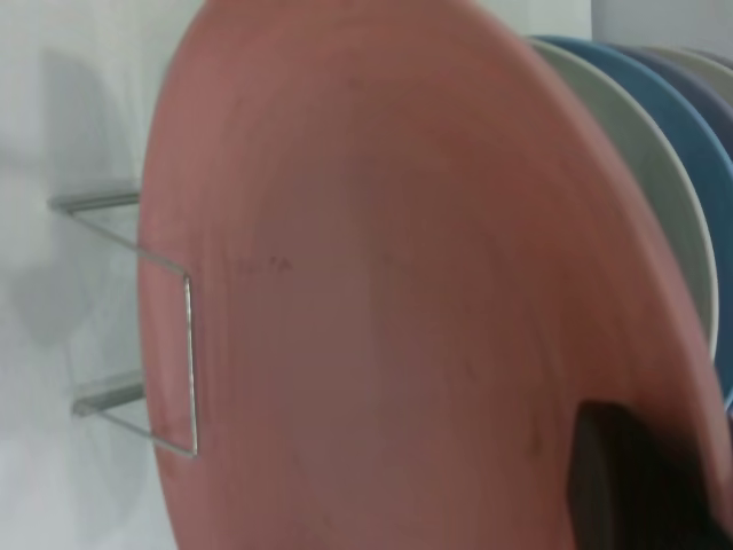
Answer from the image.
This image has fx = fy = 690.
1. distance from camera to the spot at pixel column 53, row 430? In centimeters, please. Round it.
About 30 cm
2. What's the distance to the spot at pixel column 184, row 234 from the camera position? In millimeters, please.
About 270 mm
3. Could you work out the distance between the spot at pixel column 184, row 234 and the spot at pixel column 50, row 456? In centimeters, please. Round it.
About 11 cm
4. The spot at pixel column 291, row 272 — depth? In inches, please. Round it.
About 9 in
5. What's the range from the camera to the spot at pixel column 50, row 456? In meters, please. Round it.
About 0.30 m
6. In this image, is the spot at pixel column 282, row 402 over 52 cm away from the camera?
No
